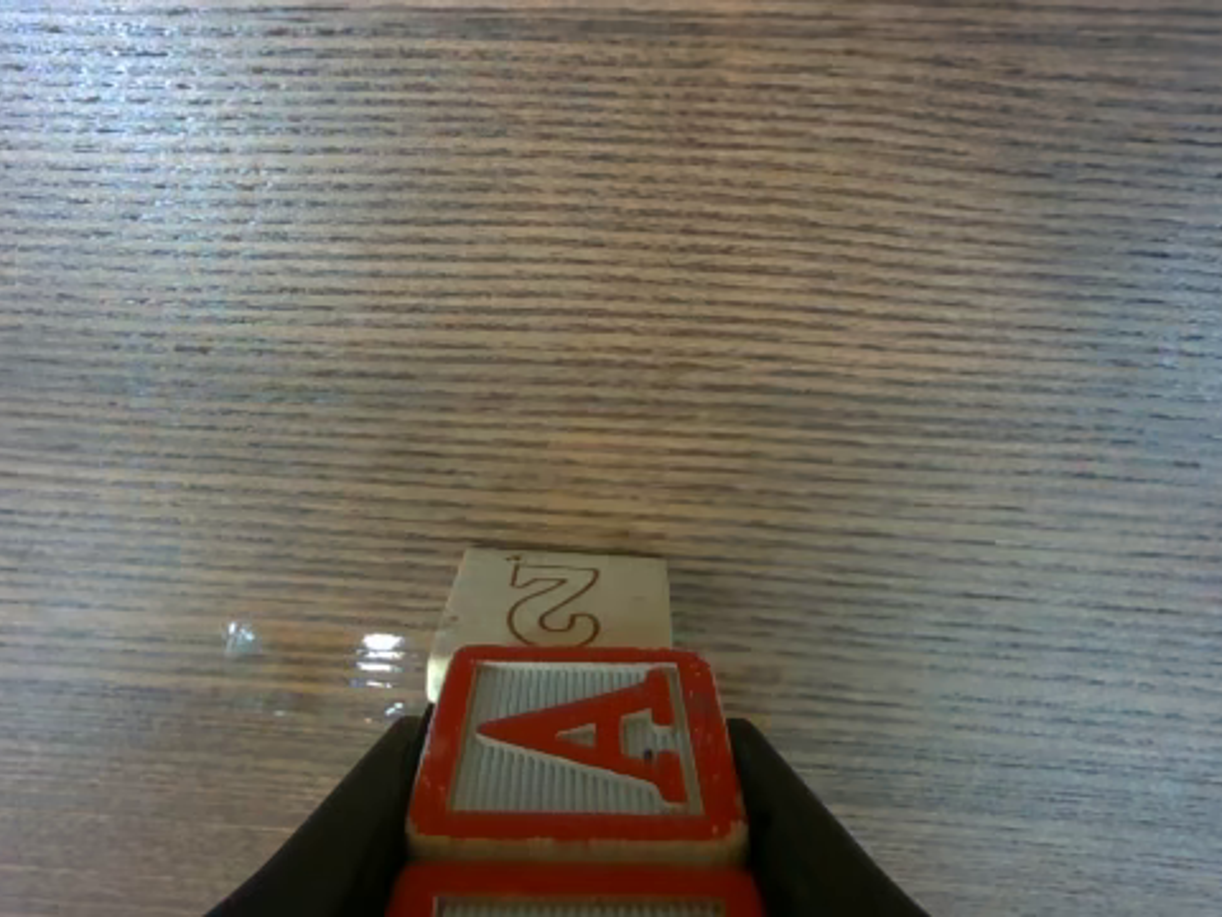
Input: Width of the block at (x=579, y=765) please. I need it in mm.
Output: Looks like 29 mm.
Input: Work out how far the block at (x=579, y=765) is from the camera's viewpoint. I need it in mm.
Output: The block at (x=579, y=765) sits about 77 mm away.
